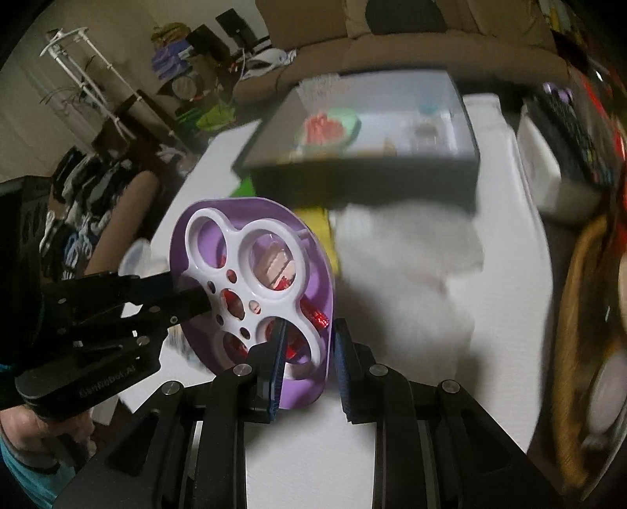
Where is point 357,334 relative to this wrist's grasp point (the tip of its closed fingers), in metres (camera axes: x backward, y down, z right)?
(-0.105, 0.040, 0.050)

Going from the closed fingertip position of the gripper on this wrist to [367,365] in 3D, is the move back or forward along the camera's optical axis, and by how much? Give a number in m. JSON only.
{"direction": "back", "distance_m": 0.045}

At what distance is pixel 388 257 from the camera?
0.24m

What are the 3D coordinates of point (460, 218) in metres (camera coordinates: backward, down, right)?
(-0.221, -0.045, 0.165)

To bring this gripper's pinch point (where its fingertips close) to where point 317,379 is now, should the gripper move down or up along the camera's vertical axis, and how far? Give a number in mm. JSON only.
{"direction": "down", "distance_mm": 30}

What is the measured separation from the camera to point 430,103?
36.0 centimetres

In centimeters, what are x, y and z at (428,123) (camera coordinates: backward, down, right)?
(-35.9, -25.6, 22.6)

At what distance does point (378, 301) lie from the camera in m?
0.23

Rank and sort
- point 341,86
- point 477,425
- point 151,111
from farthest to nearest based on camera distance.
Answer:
point 151,111
point 341,86
point 477,425

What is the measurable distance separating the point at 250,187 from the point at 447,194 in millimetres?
270

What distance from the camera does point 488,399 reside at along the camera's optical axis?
0.17 metres

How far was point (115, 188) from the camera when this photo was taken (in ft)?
2.76

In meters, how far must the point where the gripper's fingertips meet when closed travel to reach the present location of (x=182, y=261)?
0.11

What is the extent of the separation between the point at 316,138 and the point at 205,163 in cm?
37.7

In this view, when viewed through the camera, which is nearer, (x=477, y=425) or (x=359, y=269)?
(x=477, y=425)

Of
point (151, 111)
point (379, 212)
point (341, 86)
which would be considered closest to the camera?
point (379, 212)

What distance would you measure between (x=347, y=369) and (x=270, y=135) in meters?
0.41

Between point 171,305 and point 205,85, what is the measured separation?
1.81m

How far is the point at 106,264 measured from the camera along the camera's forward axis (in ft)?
2.40

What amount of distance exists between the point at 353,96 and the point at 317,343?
491mm

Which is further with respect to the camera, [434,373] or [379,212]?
[379,212]

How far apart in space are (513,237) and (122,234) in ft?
3.95

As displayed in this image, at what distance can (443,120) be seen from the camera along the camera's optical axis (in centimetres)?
35.3

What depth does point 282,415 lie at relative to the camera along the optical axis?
10.43 inches

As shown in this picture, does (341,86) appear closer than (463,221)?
No

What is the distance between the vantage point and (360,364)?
0.280ft

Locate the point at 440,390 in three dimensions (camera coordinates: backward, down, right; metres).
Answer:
(-0.066, 0.046, 0.046)
